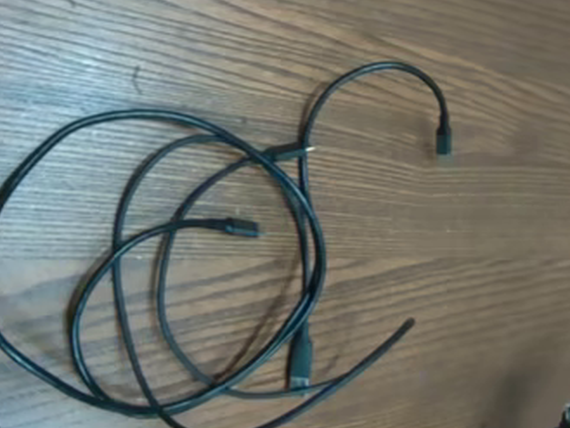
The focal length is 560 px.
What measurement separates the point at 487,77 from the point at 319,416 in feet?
1.030

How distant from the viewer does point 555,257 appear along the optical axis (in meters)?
0.549

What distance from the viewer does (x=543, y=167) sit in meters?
0.534

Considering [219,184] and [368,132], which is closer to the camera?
[219,184]

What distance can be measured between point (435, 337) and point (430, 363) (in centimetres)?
2.2

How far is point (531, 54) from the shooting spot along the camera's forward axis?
0.518 metres

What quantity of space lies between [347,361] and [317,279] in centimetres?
8.3

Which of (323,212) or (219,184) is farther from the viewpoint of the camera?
(323,212)

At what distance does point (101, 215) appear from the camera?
0.312m

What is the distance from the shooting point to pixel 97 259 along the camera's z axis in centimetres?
31.1

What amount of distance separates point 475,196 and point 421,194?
0.213 ft

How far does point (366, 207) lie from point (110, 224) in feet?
0.615

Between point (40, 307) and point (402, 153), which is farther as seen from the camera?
point (402, 153)

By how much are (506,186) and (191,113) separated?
0.997 ft

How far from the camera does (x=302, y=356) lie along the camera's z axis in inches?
14.90

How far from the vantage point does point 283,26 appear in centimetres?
37.4

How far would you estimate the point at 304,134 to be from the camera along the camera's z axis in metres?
0.381

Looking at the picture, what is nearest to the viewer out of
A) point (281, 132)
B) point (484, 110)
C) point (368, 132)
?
point (281, 132)

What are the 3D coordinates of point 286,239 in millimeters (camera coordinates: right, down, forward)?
(1, 18, 379)

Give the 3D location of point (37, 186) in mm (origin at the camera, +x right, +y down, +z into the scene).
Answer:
(-129, -14, 294)

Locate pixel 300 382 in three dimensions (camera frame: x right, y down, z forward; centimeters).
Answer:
(1.1, 11.5, 38.0)

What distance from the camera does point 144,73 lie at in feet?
1.063

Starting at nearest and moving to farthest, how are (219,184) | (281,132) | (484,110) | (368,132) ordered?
1. (219,184)
2. (281,132)
3. (368,132)
4. (484,110)
